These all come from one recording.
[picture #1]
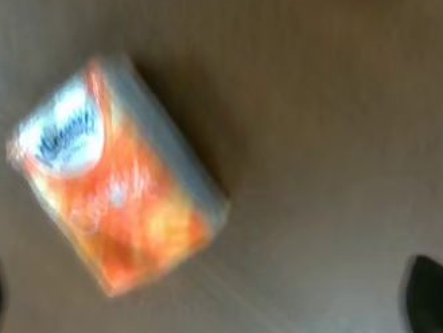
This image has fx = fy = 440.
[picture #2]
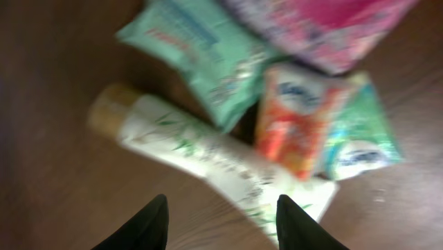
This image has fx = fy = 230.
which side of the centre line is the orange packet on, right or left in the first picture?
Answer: Left.
